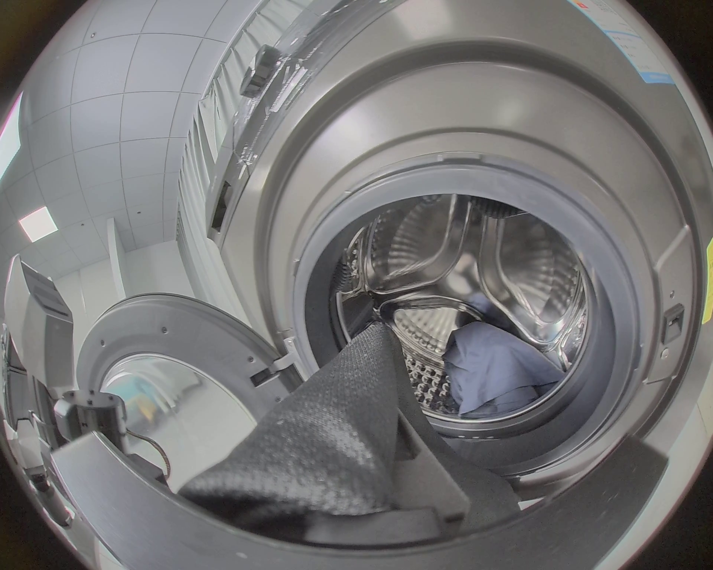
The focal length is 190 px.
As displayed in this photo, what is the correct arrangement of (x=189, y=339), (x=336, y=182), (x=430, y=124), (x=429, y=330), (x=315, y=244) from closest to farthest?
(x=430, y=124), (x=336, y=182), (x=315, y=244), (x=189, y=339), (x=429, y=330)

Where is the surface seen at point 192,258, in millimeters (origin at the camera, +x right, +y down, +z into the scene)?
(-2154, -350, 2040)

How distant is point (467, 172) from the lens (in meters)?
0.08

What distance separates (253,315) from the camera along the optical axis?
0.969 ft

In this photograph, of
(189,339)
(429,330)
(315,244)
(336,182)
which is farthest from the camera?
(429,330)

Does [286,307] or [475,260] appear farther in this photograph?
[475,260]

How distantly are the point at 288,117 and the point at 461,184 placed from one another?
0.480ft

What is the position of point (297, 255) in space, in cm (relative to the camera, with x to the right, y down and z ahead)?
(-5.7, -2.8, 18.1)

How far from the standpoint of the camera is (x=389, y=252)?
1.521ft

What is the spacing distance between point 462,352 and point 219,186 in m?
0.48

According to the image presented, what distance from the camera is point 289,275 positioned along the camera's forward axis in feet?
0.69

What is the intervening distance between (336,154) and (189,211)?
8.394 ft

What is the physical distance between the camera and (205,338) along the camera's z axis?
205 mm

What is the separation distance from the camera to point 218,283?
1.68m

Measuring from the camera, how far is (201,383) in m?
0.20

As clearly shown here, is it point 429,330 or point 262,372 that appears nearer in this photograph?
point 262,372

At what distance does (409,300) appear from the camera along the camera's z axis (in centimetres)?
46.1

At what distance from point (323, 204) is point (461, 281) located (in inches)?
12.69

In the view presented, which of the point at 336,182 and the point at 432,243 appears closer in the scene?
the point at 336,182

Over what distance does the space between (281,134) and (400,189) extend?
12.0cm

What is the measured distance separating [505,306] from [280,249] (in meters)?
0.40

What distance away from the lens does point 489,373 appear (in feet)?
0.78

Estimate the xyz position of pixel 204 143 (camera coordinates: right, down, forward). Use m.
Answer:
(-1.259, -1.169, 1.091)
